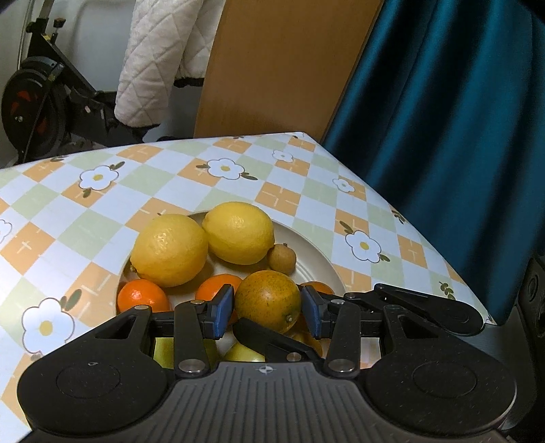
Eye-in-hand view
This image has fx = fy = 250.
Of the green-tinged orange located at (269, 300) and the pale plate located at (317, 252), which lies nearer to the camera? The green-tinged orange.
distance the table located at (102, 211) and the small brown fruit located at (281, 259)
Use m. 0.198 m.
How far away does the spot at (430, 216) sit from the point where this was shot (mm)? 474 mm.
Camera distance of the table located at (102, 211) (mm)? 237 mm.
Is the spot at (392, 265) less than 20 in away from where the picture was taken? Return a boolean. True
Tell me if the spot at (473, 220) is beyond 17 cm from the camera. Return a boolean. True
